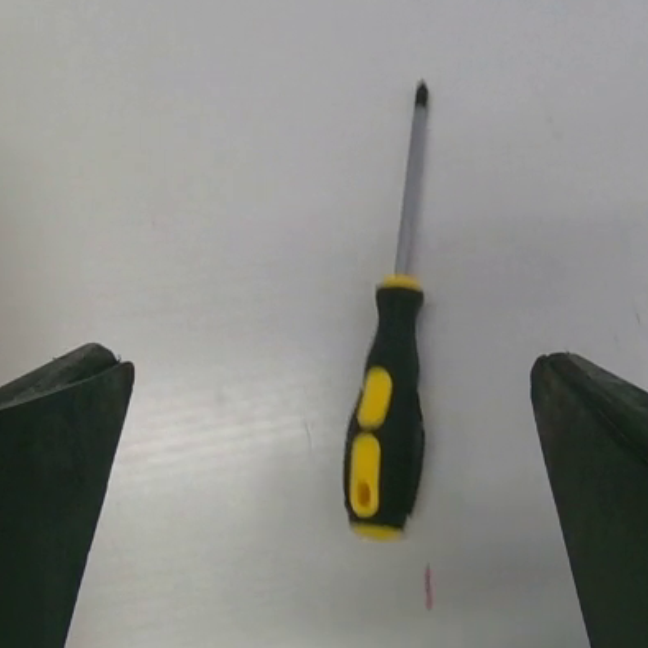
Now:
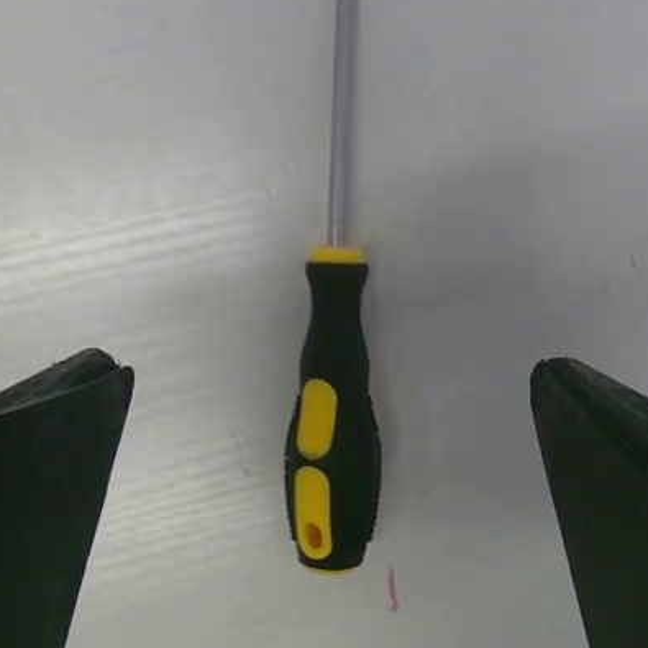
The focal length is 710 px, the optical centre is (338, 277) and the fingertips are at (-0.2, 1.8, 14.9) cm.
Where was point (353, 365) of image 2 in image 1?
[406, 363]
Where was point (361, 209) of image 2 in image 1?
[423, 258]
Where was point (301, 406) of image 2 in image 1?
[363, 392]
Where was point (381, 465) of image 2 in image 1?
[424, 451]
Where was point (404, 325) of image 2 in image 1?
[453, 350]
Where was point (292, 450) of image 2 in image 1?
[353, 424]
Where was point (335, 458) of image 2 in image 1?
[387, 430]
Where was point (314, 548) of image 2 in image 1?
[363, 506]
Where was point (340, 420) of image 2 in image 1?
[393, 402]
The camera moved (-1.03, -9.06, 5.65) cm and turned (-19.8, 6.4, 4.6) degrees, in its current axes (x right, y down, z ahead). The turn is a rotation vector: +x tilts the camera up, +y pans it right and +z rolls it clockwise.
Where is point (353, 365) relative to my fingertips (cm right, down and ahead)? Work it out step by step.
Same point in image 1: (406, 363)
Lens distortion: small
Without the rotation = (406, 363) rotated by (19.8, -6.4, -4.6) degrees = (323, 112)
Shift in y = 112 − 365 = -253 px
Pixels from centre = 112 − 277 = -165 px
Depth = (focal length × move down − pixels from centre × move ahead) / shift = (710 × (-9.06) − (-165) × 5.65) / (-253) = (-6432.6 − (-932.25)) / (-253) = -5500.35 / (-253) = 21.7 cm
Right of the camera = (x − centre x) × depth / focal length = (353 − 338) × 21.7 / 710 = 0.5 cm
Down from the camera = (y − centre y) × depth / focal length = (365 − 277) × 21.7 / 710 = 2.7 cm
From the fingertips = (right, down, depth) − fingertips = (0.5, 2.7, 21.7) − (-0.2, 1.8, 14.9) = (0.7, 0.9, 6.8) cm
Between the fingers? no
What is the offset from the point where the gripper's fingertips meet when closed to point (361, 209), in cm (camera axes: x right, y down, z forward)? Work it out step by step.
Same point in image 1: (423, 258)
Lens distortion: small
Without the rotation = (423, 258) rotated by (19.8, -6.4, -4.6) degrees = (334, -3)
Shift in y = -3 − 209 = -212 px
Pixels from centre = -3 − 277 = -280 px
Depth = (focal length × move down − pixels from centre × move ahead) / shift = (710 × (-9.06) − (-280) × 5.65) / (-212) = (-6432.6 − (-1582)) / (-212) = -4850.6 / (-212) = 22.9 cm
Right of the camera = (x − centre x) × depth / focal length = (361 − 338) × 22.9 / 710 = 0.7 cm
Down from the camera = (y − centre y) × depth / focal length = (209 − 277) × 22.9 / 710 = -2.2 cm
From the fingertips = (right, down, depth) − fingertips = (0.7, -2.2, 22.9) − (-0.2, 1.8, 14.9) = (0.9, -4.0, 8.0) cm
Between the fingers? no
